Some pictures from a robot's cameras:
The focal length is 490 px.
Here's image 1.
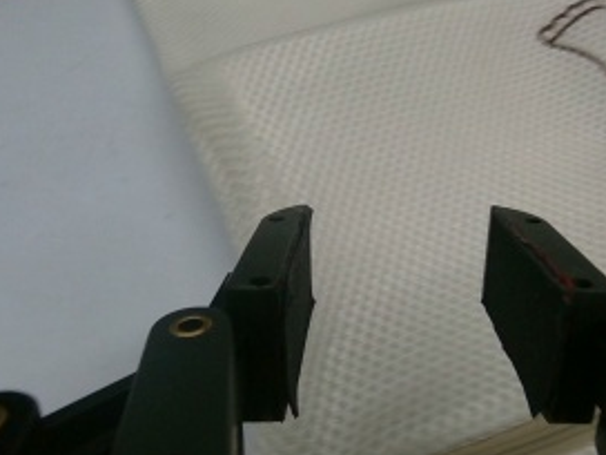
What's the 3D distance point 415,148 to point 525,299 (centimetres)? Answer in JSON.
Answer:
{"value_cm": 13.4}
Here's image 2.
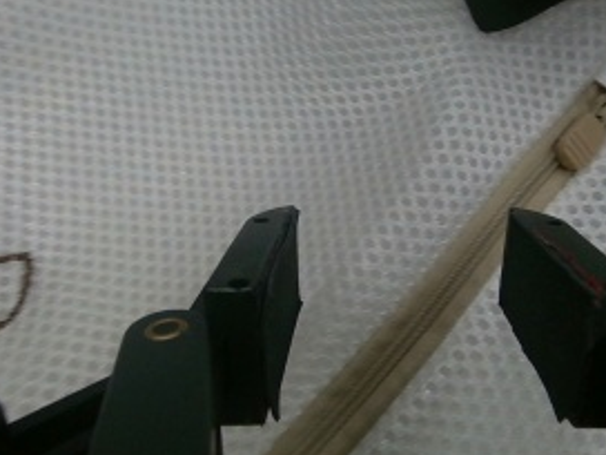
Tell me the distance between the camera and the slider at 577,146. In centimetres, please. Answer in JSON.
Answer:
{"value_cm": 12.8}
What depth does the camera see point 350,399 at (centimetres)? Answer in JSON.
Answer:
{"value_cm": 12.0}
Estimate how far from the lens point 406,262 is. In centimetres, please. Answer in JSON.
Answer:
{"value_cm": 13.4}
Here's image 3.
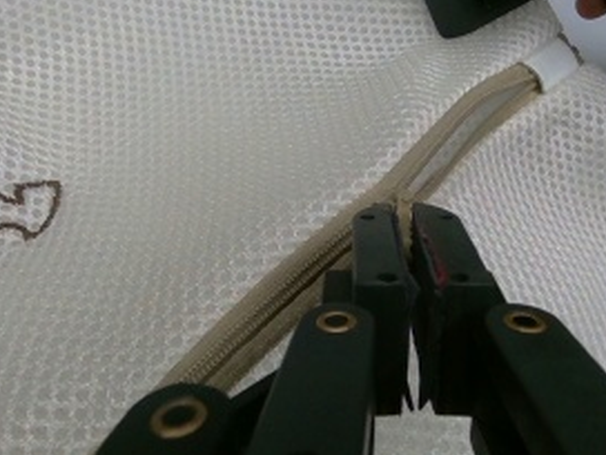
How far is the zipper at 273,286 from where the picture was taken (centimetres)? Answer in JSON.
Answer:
{"value_cm": 10.5}
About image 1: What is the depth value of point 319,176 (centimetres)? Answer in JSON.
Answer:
{"value_cm": 20.4}
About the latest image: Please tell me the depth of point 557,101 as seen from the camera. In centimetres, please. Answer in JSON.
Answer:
{"value_cm": 15.9}
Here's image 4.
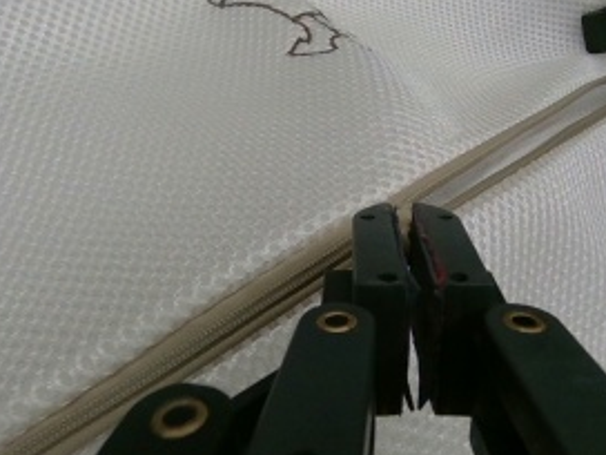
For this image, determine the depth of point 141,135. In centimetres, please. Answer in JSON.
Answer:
{"value_cm": 18.5}
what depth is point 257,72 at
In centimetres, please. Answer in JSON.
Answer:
{"value_cm": 21.2}
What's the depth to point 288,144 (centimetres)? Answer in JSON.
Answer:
{"value_cm": 18.6}
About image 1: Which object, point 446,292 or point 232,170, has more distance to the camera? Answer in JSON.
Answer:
{"value": "point 232,170"}
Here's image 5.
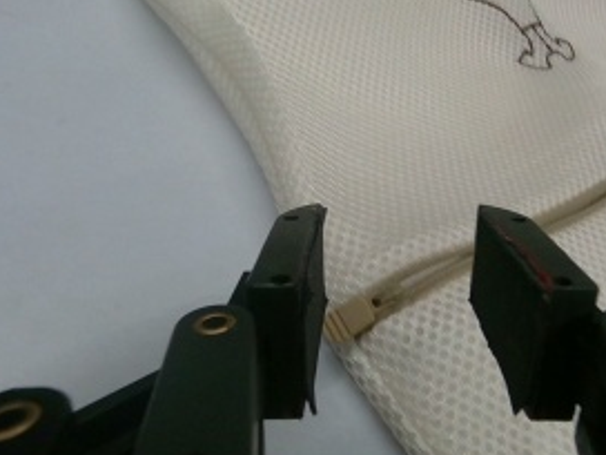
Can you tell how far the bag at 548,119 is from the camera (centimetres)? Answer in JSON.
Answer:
{"value_cm": 23.4}
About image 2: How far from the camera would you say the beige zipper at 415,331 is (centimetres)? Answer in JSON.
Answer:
{"value_cm": 12.3}
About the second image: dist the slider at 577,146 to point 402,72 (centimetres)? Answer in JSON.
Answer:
{"value_cm": 5.8}
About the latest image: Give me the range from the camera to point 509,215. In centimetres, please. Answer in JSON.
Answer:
{"value_cm": 9.7}
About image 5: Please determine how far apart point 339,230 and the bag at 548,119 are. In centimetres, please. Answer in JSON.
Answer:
{"value_cm": 13.6}
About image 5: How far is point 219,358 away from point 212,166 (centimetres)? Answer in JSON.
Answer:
{"value_cm": 14.6}
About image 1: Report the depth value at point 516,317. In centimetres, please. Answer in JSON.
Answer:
{"value_cm": 8.6}
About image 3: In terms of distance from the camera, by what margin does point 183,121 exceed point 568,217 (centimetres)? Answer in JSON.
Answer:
{"value_cm": 3.3}
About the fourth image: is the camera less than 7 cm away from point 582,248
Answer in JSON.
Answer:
{"value": false}
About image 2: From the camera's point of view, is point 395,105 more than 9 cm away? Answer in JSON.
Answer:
{"value": true}
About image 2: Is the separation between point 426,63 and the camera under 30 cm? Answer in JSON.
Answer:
{"value": true}
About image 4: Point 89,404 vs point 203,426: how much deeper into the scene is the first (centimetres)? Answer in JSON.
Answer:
{"value_cm": 4.3}
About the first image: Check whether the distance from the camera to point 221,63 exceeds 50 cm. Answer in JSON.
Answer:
{"value": false}
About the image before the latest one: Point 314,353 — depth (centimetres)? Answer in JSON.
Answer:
{"value_cm": 6.6}
